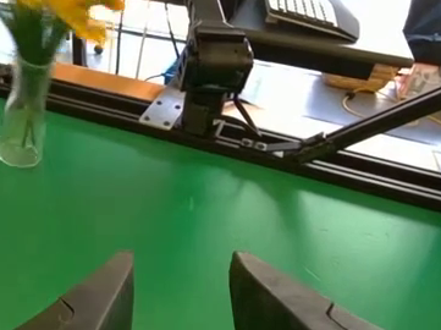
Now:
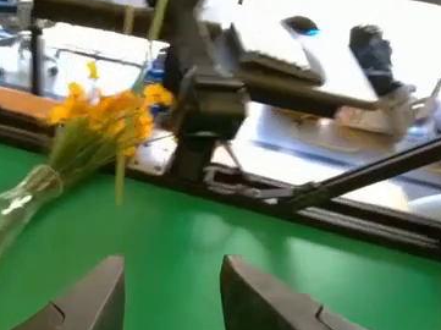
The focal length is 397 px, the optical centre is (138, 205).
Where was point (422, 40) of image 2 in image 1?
out of view
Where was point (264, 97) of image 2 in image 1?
[291, 58]
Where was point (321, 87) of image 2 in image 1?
[351, 45]
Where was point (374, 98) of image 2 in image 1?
[411, 55]
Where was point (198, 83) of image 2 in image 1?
[199, 34]
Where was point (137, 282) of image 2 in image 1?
[135, 224]
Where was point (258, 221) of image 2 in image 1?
[267, 175]
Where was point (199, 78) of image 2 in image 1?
[201, 29]
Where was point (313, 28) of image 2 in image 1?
out of view
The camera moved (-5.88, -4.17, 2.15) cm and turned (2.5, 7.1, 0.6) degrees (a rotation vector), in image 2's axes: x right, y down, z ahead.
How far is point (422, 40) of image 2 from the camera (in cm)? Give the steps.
In image 1: out of view, so can't triangulate
Depth by eye ≈ 291.0 cm
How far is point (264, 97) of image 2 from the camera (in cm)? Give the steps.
In image 1: (291, 58)
Lens distortion: small
With the camera's turn undone = (291, 58) rotated by (-2.5, -7.1, -0.6) degrees = (234, 81)
Disparity in x = 234 − 264 = -30 px
Pixels from centre = 234 − 138 = 96 px
Depth = (focal length × move right − pixels from centre × move ahead) ÷ disparity = (397 × (-5.88) − 96 × 2.15) ÷ (-30) = (-2334.36 − 206.4) ÷ (-30) = -2540.76 ÷ (-30) = 84.7 cm
